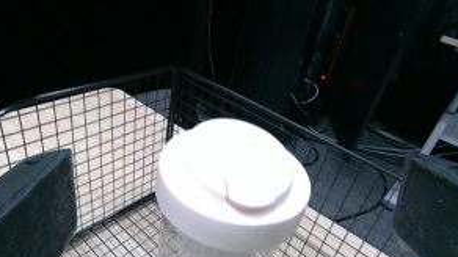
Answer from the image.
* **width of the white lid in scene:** 7.9 cm
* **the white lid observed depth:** 16.0 cm
